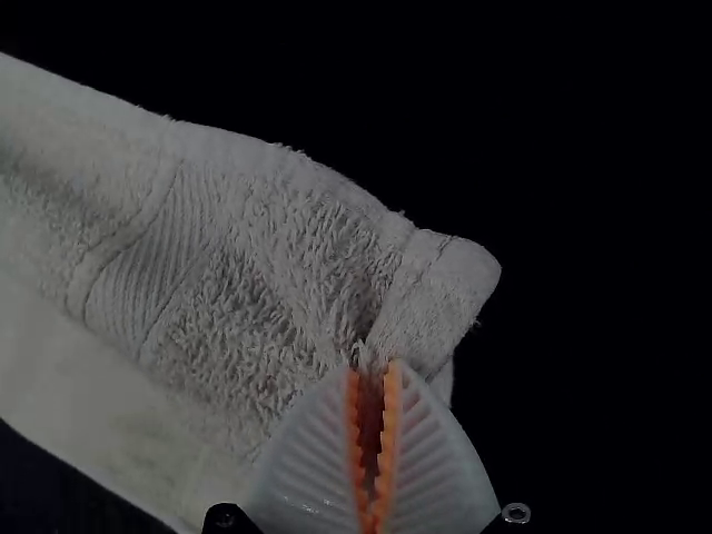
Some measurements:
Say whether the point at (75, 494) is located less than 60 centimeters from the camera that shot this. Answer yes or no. yes
